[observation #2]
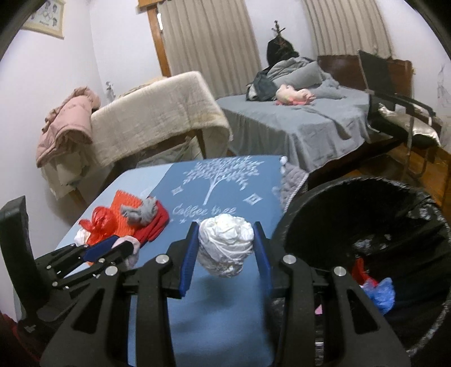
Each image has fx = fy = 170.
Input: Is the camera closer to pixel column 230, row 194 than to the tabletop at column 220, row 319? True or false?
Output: false
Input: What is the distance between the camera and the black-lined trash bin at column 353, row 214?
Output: Along the camera's viewing axis, the black-lined trash bin at column 353, row 214 is 281 millimeters out.
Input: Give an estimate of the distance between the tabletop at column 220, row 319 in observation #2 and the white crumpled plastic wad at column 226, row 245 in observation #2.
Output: Going straight from the tabletop at column 220, row 319 in observation #2 to the white crumpled plastic wad at column 226, row 245 in observation #2 covers 129 millimeters.
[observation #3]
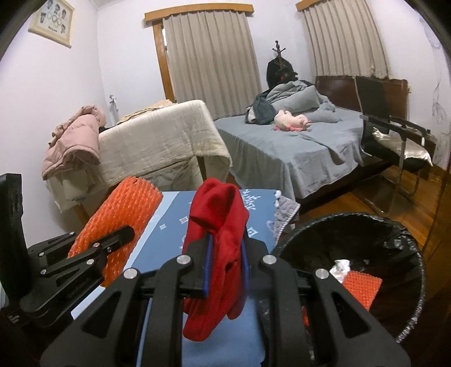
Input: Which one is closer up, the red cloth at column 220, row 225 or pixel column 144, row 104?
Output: Looking at the red cloth at column 220, row 225 and pixel column 144, row 104, what sits nearer the lens is the red cloth at column 220, row 225.
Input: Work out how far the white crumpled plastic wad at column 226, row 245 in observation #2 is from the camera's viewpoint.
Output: In camera coordinates, the white crumpled plastic wad at column 226, row 245 in observation #2 has a depth of 108 millimeters.
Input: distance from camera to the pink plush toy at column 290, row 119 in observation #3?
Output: The range from the camera to the pink plush toy at column 290, row 119 in observation #3 is 1165 millimeters.
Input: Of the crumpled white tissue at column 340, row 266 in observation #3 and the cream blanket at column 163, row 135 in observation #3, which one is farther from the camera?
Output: Given the cream blanket at column 163, row 135 in observation #3 and the crumpled white tissue at column 340, row 266 in observation #3, the farther one from the lens is the cream blanket.
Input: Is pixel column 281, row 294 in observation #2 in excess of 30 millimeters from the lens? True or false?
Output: true
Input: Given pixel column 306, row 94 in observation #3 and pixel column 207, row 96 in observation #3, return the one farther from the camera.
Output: Comparing pixel column 207, row 96 in observation #3 and pixel column 306, row 94 in observation #3, the more distant object is pixel column 207, row 96 in observation #3.
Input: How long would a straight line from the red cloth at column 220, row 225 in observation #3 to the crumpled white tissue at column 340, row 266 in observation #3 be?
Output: The actual distance between the red cloth at column 220, row 225 in observation #3 and the crumpled white tissue at column 340, row 266 in observation #3 is close to 386 millimeters.
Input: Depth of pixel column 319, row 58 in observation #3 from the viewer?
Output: The depth at pixel column 319, row 58 in observation #3 is 2001 millimeters.
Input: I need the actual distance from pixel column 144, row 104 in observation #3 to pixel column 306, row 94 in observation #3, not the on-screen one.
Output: As the crow flies, pixel column 144, row 104 in observation #3 to pixel column 306, row 94 in observation #3 is 2246 millimeters.
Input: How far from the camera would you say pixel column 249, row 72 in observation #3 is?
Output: The z-distance from the camera to pixel column 249, row 72 in observation #3 is 2449 millimeters.
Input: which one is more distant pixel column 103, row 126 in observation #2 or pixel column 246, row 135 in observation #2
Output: Comparing pixel column 246, row 135 in observation #2 and pixel column 103, row 126 in observation #2, the more distant object is pixel column 246, row 135 in observation #2.
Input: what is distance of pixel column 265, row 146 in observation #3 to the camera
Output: Pixel column 265, row 146 in observation #3 lies at roughly 1044 millimeters from the camera.
